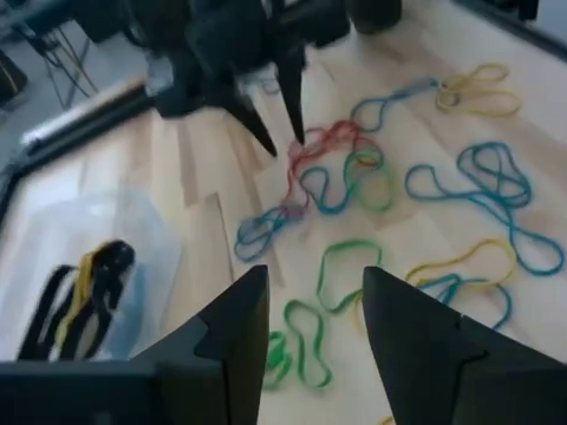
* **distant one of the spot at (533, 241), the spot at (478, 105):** The spot at (478, 105)
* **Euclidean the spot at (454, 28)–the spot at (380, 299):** 47.1 cm
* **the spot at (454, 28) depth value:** 45.4 cm
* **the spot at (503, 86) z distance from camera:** 36.8 cm
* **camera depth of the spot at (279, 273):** 33.5 cm
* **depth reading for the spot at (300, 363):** 27.7 cm
